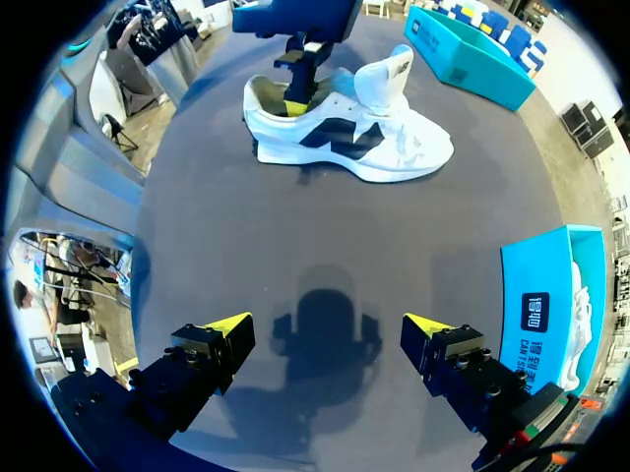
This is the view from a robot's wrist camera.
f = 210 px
The depth at point x=221, y=197 is 0.271 m.
The camera sees point x=257, y=317 at a depth of 0.237 m.
Taking depth into account, point x=479, y=171 and point x=433, y=294 are 0.238 m apart.
The range from the camera to point x=310, y=285 is 0.246 m.
For point x=384, y=141 versus point x=479, y=171, closer to the camera is point x=384, y=141.
The vector from point x=310, y=285 to point x=467, y=228 has a length of 0.241 m.
From the lens, point x=467, y=228 is about 0.261 m away.
The image puts point x=433, y=294 at a depth of 0.243 m.
